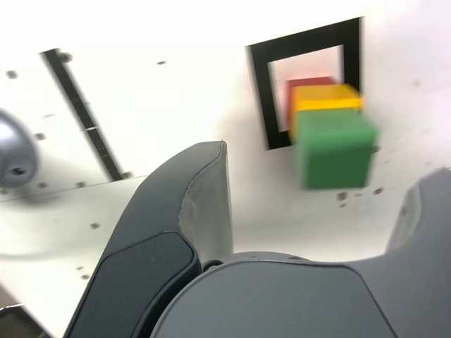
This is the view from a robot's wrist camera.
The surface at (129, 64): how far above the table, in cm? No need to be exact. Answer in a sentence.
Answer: It's 0 centimeters up.
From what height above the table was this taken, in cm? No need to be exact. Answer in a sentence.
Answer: It's 27 centimeters up.
